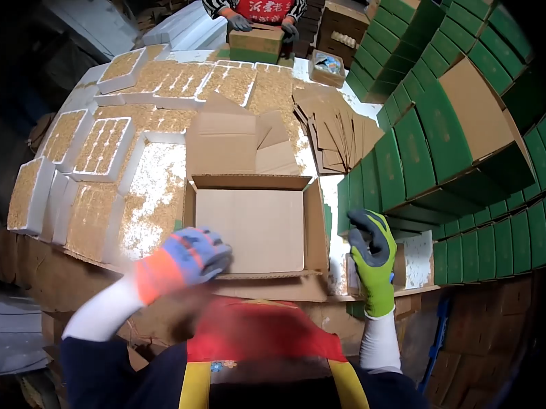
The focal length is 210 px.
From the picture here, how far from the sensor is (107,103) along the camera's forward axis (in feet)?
2.070

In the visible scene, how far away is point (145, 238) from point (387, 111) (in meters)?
1.136

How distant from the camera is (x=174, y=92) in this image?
2.008 ft

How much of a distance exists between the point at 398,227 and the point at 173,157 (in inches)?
30.83

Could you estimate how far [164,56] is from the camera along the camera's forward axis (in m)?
0.844

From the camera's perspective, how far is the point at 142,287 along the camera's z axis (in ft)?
0.757

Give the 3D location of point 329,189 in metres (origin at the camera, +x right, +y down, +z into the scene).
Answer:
(0.209, -0.055, 0.750)

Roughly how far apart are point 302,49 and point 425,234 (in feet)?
6.525

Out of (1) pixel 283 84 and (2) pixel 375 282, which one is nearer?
(2) pixel 375 282

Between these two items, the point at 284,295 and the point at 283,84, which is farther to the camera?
the point at 283,84

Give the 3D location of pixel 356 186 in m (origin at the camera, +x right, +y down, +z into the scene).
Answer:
(0.256, -0.053, 0.604)

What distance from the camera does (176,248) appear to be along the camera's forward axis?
0.270 meters

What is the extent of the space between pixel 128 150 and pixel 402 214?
84.4 centimetres

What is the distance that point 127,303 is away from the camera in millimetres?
213

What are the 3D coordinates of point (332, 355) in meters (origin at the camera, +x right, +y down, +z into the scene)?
(0.081, 0.192, 0.209)

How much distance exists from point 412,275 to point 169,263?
866 mm

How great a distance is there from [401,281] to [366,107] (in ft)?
2.730

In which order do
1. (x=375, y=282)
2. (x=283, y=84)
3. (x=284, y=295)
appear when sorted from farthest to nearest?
(x=283, y=84), (x=284, y=295), (x=375, y=282)

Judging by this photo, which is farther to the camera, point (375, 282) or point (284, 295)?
point (284, 295)

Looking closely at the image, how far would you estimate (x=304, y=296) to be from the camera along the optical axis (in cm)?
51.2

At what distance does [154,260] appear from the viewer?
9.99 inches

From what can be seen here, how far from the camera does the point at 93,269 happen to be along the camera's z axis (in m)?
1.196

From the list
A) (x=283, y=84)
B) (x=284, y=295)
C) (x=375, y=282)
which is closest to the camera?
(x=375, y=282)
